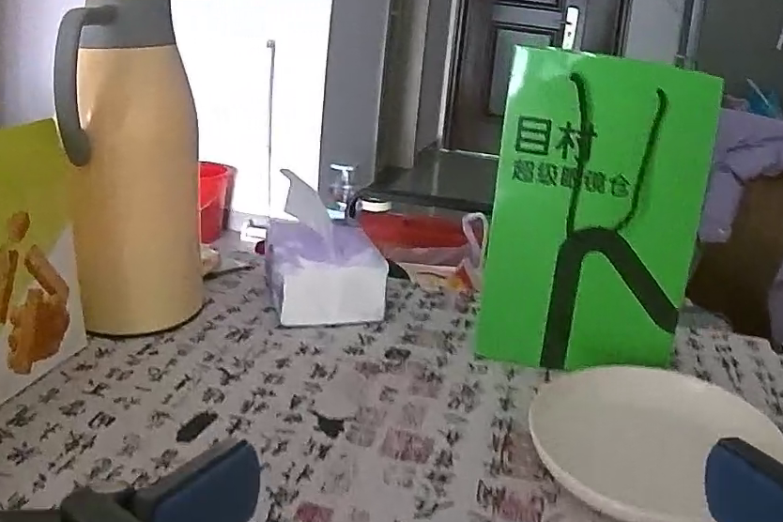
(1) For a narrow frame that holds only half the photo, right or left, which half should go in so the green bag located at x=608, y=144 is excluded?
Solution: left
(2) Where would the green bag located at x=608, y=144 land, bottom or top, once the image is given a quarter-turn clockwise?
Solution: bottom
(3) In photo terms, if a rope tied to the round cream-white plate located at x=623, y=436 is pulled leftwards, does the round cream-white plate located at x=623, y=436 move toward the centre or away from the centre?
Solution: toward the centre
